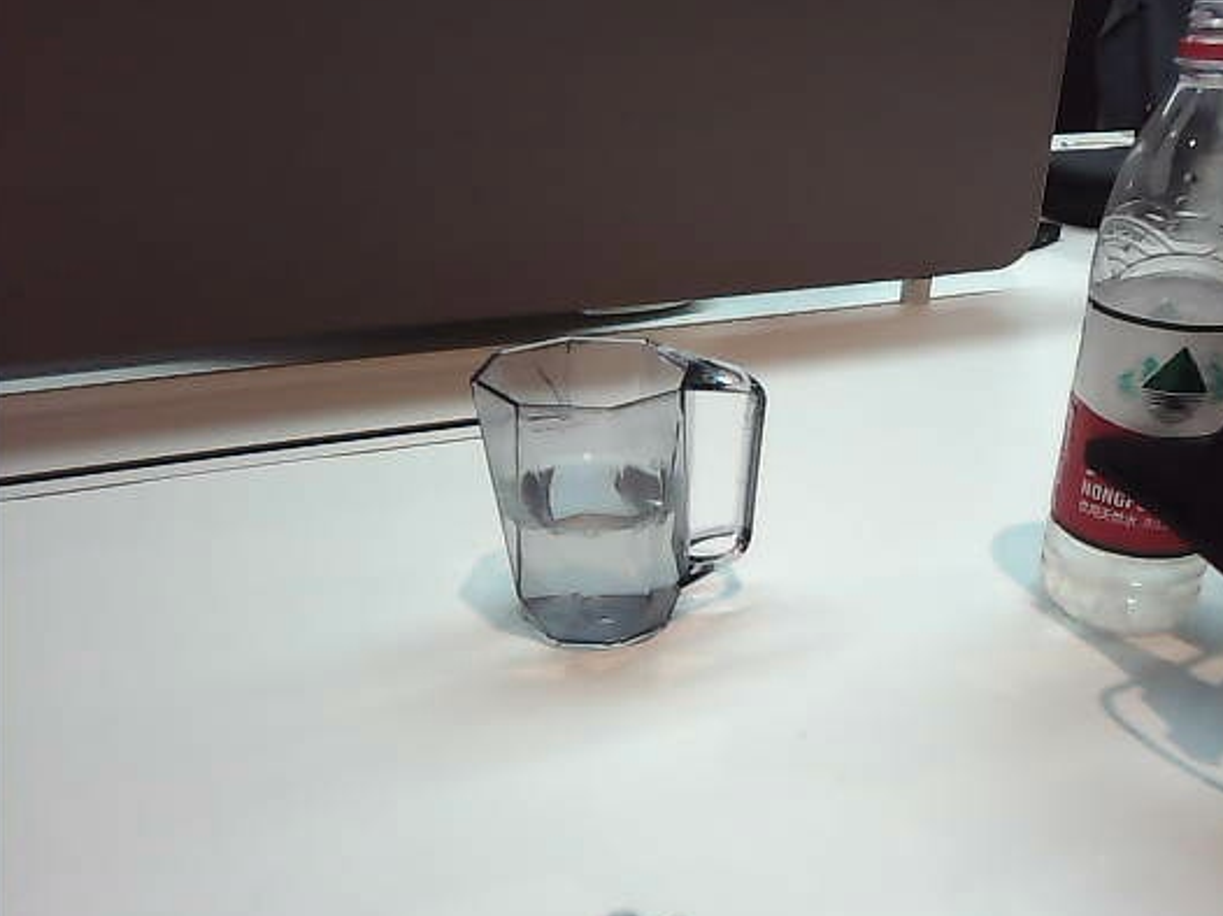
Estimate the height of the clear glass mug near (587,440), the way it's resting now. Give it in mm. 104
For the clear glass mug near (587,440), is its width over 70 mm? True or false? true
